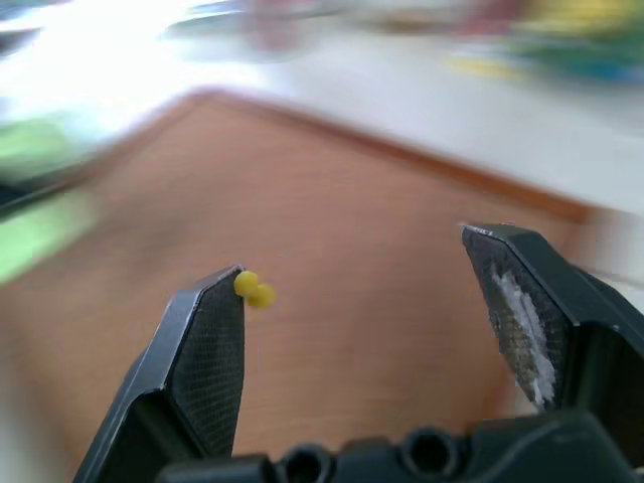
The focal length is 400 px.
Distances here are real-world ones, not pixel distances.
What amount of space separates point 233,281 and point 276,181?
207mm

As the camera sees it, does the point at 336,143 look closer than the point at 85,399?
No

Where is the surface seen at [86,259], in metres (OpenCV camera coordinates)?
(-0.167, 0.013, 0.285)

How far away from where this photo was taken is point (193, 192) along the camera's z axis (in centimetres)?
30.6

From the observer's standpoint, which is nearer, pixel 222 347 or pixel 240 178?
pixel 222 347

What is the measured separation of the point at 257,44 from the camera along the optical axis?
0.448 m

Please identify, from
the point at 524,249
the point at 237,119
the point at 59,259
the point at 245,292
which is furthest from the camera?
the point at 237,119

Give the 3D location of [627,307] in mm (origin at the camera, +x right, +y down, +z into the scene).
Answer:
(47, 10, 60)

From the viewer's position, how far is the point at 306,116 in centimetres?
34.1

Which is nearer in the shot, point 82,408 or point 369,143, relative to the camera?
point 82,408

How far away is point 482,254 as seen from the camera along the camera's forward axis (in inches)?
3.50

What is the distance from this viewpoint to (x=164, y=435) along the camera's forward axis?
6.3cm

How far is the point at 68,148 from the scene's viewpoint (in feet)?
1.243

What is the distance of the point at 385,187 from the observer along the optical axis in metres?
0.277

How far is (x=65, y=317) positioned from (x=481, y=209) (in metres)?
0.277

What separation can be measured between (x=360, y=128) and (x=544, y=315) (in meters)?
0.278

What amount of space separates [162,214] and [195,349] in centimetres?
24.9

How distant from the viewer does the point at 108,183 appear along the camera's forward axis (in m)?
0.332

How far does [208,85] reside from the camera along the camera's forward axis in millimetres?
410

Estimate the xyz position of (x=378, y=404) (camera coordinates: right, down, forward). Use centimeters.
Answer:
(3.0, 7.9, 19.3)

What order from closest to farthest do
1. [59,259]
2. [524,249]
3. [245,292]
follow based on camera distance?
1. [524,249]
2. [245,292]
3. [59,259]

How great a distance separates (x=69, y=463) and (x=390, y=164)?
0.263 metres
